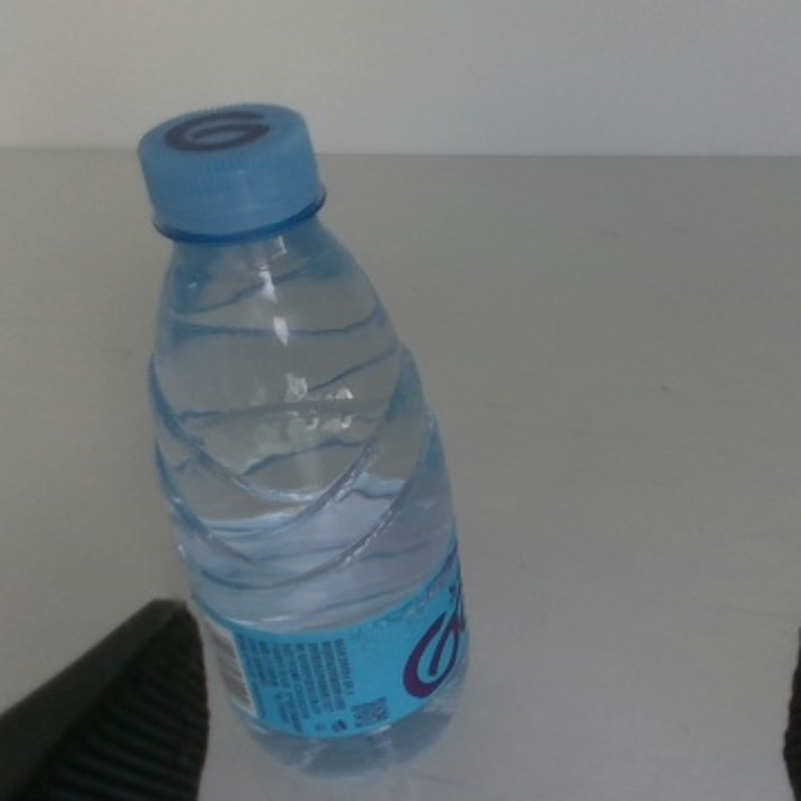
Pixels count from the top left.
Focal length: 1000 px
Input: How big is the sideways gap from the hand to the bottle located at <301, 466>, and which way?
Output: Left by 3.6cm
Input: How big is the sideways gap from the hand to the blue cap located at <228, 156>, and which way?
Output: Left by 4.8cm
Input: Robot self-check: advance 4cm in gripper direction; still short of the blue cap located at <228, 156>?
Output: Yep
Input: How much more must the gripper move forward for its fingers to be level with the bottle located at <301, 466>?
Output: Approximately 8.3cm
